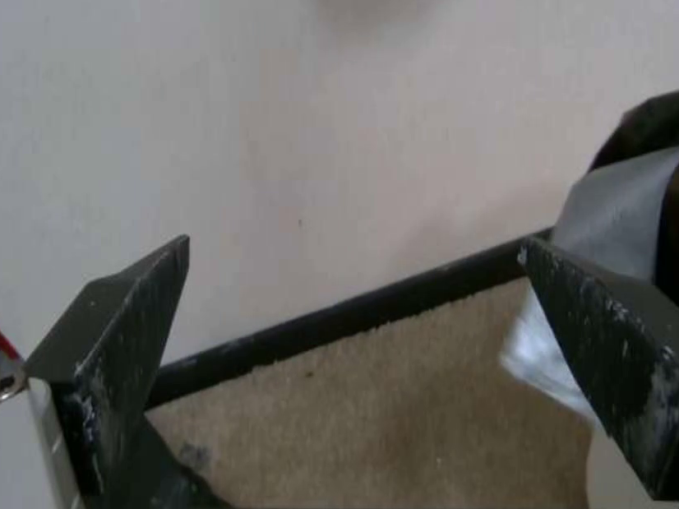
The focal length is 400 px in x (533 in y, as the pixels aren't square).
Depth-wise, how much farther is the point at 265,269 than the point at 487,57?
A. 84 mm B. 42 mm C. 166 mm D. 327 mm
A

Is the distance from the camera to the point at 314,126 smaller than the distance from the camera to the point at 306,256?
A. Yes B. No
A

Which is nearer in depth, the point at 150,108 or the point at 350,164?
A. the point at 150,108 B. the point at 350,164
A

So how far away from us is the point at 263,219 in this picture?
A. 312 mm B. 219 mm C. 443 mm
C

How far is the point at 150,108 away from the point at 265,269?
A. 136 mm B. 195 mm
B

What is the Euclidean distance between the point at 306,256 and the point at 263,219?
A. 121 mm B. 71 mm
B

